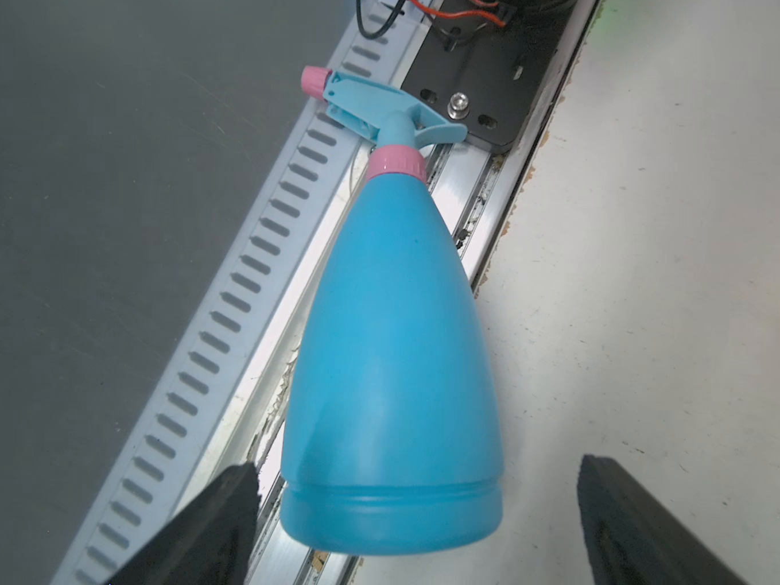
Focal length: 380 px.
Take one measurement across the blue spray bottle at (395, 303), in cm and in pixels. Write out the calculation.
True span ≈ 17.5 cm
Endpoints: (390, 554), (401, 91)
Span in the image = √((401 - 390)² + (554 - 91)²) = 463 px
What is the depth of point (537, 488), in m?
0.18
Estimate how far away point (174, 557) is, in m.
0.06
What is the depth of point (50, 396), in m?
0.20
